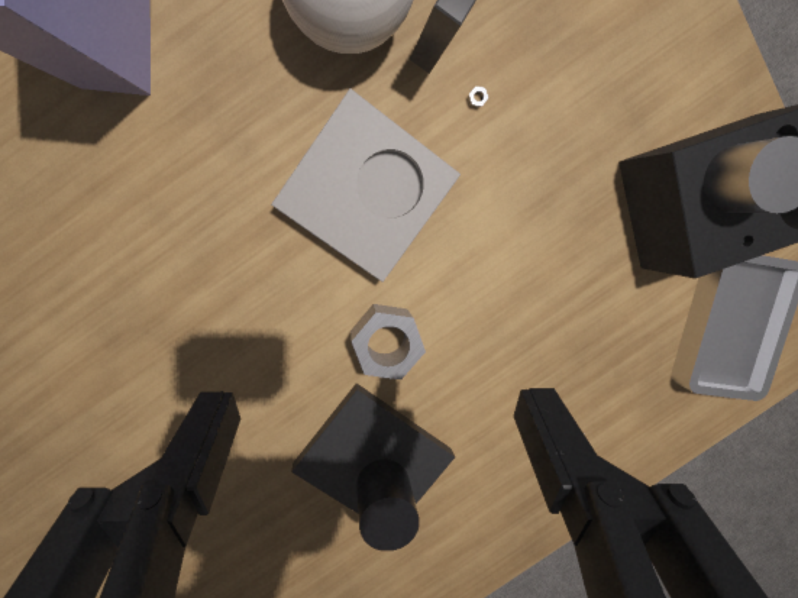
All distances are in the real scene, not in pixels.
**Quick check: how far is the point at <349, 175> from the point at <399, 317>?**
8.5 cm

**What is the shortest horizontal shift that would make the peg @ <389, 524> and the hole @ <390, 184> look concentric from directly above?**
19.0 cm

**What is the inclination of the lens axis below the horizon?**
74°

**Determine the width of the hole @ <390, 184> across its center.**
3.8 cm

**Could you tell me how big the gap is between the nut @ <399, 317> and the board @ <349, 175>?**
1.7 cm

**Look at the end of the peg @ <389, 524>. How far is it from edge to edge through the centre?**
3.4 cm

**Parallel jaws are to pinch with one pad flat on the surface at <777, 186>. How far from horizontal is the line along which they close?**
90°

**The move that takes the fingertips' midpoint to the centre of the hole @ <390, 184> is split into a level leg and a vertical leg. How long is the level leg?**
7.3 cm

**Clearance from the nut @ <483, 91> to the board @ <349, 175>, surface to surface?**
3.8 cm

